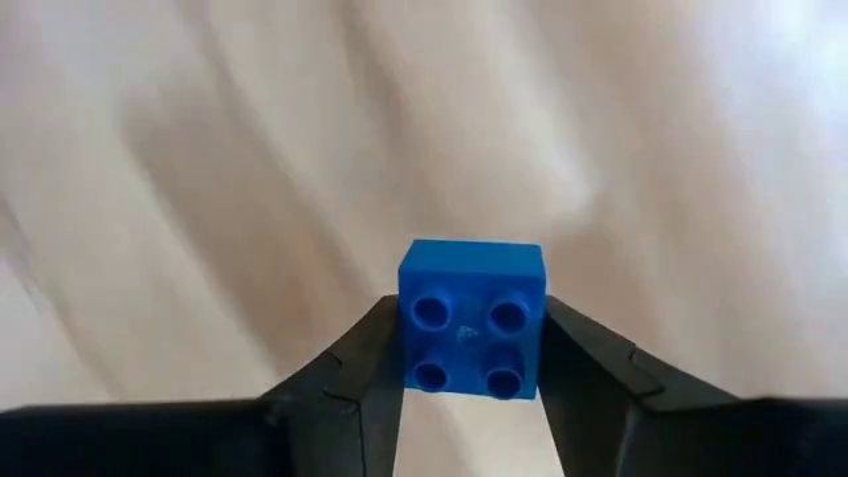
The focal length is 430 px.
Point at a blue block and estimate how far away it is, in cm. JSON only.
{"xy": [469, 282], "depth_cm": 8.9}
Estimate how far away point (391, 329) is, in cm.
8.5
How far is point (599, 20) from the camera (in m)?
0.147
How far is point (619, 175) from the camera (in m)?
0.156
